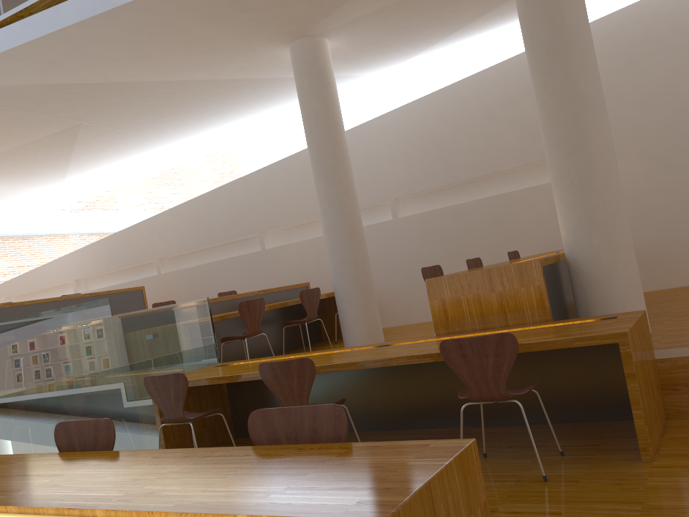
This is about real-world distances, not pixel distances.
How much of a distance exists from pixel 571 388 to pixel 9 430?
3.35 meters

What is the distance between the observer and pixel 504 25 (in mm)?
7440

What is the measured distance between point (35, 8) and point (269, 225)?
14.0ft

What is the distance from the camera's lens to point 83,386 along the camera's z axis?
4264mm

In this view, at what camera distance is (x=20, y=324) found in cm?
630

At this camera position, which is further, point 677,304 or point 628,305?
point 677,304

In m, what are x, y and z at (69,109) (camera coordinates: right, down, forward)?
(-3.40, -1.84, 7.99)

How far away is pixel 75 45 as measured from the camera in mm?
6192

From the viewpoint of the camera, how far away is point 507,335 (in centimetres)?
302

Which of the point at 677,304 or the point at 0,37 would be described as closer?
the point at 677,304

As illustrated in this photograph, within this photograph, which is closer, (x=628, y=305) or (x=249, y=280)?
(x=628, y=305)

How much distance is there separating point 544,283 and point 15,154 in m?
8.30

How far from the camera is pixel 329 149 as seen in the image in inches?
264

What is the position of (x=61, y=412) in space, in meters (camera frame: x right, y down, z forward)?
(-1.81, 0.99, 4.11)

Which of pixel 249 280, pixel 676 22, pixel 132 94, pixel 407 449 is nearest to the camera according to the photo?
pixel 407 449

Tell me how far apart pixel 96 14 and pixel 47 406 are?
3.42 metres

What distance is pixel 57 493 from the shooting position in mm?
1880

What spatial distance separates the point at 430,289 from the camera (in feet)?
14.1

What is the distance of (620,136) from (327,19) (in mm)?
3360

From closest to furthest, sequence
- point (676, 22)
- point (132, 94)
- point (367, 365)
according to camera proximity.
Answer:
point (367, 365)
point (676, 22)
point (132, 94)

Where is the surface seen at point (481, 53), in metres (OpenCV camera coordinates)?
(1.65, -2.46, 7.87)

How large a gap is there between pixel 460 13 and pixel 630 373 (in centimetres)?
490

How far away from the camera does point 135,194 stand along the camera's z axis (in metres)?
11.0
